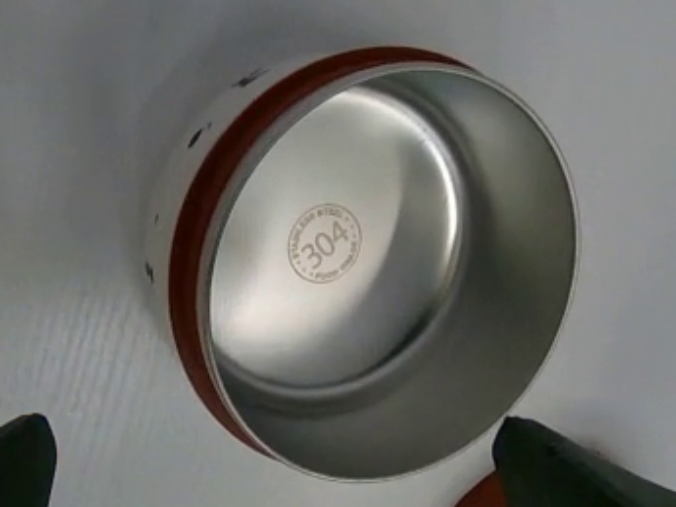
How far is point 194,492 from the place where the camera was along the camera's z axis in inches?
9.57

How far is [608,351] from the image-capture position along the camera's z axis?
0.31 meters

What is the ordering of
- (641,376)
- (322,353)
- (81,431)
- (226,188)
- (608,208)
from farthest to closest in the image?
(641,376) → (608,208) → (322,353) → (81,431) → (226,188)

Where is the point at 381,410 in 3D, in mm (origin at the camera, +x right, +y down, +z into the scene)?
(14, 51, 245)

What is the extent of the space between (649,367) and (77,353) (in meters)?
0.23

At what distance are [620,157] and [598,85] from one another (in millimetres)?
28

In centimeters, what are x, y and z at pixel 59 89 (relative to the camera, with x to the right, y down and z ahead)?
(-7.3, -4.3, 20.0)

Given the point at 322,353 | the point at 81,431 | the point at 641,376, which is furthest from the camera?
the point at 641,376

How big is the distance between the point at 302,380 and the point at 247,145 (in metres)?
0.10

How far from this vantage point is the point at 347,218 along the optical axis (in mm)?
245

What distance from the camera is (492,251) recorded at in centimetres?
25.1

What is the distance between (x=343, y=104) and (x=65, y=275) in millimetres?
96

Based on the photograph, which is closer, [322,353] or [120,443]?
[120,443]

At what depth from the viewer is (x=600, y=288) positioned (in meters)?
0.30

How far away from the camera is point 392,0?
236 mm

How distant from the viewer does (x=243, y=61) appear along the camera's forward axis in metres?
0.22

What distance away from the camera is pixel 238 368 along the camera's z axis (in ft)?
0.78

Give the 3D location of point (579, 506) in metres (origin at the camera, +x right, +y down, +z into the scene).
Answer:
(0.035, 0.037, 0.110)

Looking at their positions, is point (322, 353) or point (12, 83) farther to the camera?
point (322, 353)

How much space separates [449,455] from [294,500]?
0.215 ft

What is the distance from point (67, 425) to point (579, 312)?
0.19 m

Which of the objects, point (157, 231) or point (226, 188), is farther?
point (157, 231)

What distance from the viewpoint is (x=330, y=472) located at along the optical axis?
0.683 feet
